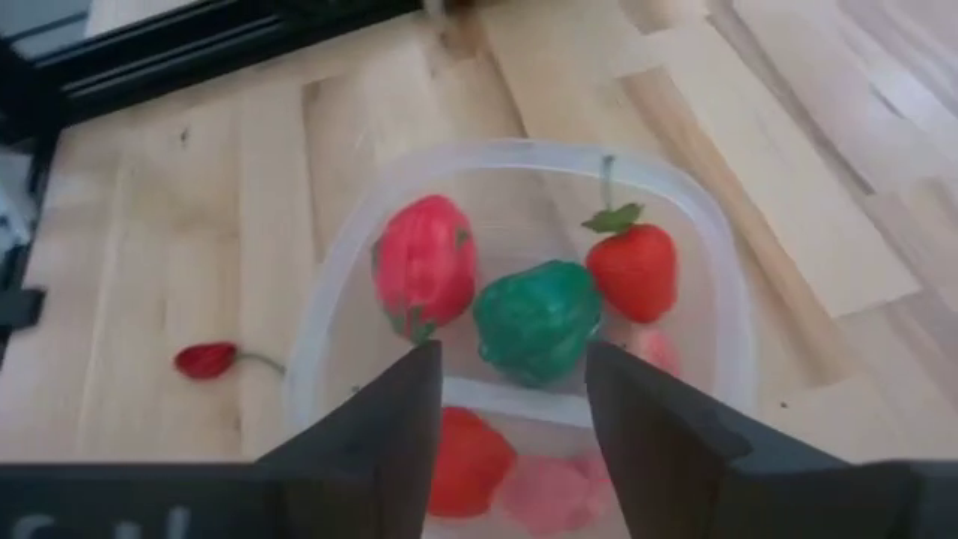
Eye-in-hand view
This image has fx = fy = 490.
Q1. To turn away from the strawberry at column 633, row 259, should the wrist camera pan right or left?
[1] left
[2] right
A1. 1

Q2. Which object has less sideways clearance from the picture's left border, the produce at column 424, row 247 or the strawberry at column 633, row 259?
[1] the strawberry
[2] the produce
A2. 2

